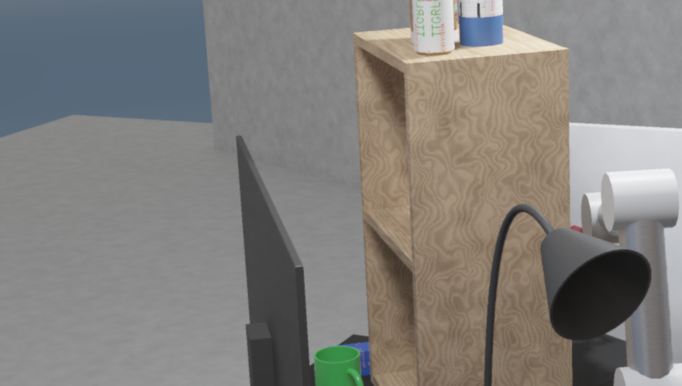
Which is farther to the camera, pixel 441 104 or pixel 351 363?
pixel 351 363

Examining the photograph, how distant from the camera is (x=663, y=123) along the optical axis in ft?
15.262

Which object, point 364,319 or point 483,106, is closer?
point 483,106

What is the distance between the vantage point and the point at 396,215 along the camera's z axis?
81.07 inches

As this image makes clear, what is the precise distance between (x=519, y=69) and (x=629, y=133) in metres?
0.672

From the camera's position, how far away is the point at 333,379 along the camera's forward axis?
80.27 inches

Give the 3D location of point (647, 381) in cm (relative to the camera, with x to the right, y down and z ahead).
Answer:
(39.3, 24.1, 175.8)

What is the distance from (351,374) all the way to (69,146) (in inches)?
217.31

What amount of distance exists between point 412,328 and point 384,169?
0.264 meters

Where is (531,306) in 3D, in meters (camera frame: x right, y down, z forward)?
(0.259, 0.155, 1.874)

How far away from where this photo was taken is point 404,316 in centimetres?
215.4

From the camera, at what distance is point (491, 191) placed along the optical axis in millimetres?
1821

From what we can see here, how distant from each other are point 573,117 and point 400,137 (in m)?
3.001

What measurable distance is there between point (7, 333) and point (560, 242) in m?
3.443

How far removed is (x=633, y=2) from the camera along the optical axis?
15.265 feet

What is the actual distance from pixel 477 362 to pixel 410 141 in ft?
1.077

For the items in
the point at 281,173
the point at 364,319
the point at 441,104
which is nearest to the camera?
the point at 441,104

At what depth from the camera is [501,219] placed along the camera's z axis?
1.833 m

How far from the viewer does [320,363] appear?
2.043m

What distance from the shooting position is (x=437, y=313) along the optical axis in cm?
184.6

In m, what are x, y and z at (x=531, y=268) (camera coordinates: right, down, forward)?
(0.258, 0.103, 1.860)

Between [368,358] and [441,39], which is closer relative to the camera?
[441,39]

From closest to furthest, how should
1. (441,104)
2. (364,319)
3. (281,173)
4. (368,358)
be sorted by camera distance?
(441,104) < (368,358) < (364,319) < (281,173)
